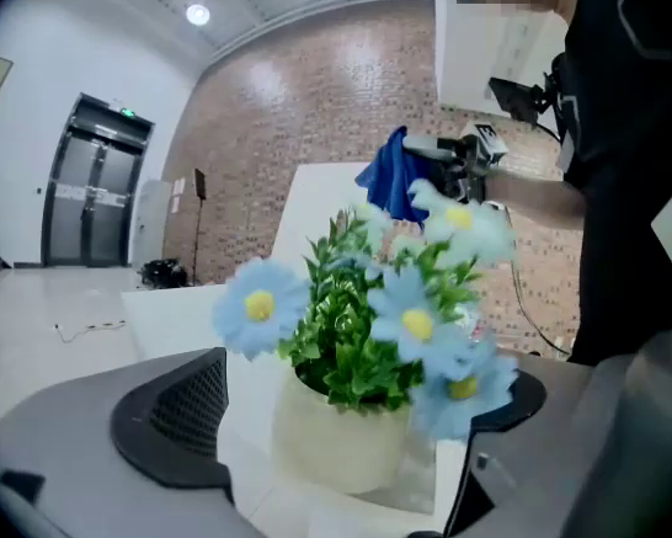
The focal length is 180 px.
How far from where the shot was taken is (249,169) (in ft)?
6.835

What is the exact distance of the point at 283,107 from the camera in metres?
1.894

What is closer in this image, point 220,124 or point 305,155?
point 305,155

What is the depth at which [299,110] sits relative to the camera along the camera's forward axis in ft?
5.958

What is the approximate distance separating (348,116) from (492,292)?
218.7cm

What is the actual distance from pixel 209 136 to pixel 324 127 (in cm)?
228.7

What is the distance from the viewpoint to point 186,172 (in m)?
2.648

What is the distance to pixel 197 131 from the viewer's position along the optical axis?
258.2 centimetres

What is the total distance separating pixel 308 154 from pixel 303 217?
2.479ft

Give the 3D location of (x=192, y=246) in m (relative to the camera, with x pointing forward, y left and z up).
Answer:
(2.542, 2.269, 0.323)

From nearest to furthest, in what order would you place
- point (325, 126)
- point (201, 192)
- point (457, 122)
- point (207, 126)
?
1. point (457, 122)
2. point (325, 126)
3. point (201, 192)
4. point (207, 126)

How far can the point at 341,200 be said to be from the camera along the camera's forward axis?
1586 millimetres

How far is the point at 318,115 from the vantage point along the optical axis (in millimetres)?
1736

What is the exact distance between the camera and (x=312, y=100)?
5.762 ft

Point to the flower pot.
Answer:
[342, 436]

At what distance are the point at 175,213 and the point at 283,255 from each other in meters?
2.840

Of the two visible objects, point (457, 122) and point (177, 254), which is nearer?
point (457, 122)

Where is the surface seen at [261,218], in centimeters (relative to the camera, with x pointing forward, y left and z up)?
(201.9, 85.8, 57.3)
